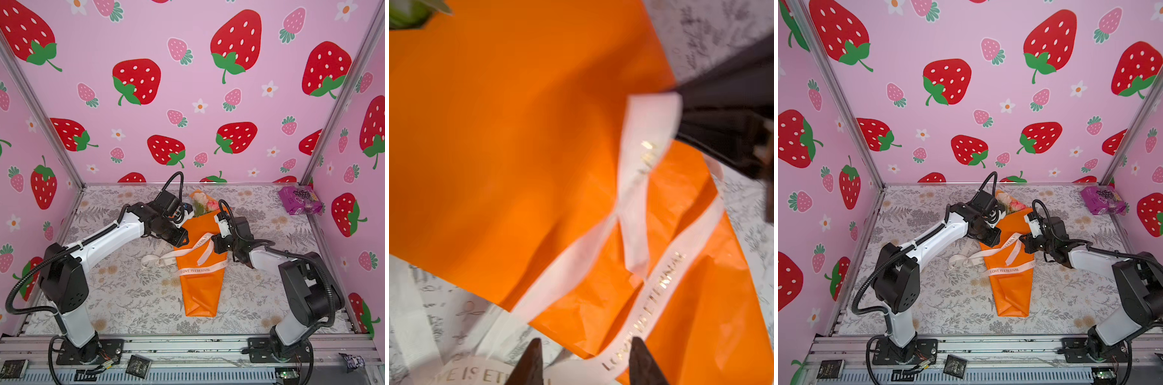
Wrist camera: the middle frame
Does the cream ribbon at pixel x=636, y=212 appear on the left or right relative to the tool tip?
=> right
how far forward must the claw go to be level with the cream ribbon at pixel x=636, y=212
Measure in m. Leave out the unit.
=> 0.123
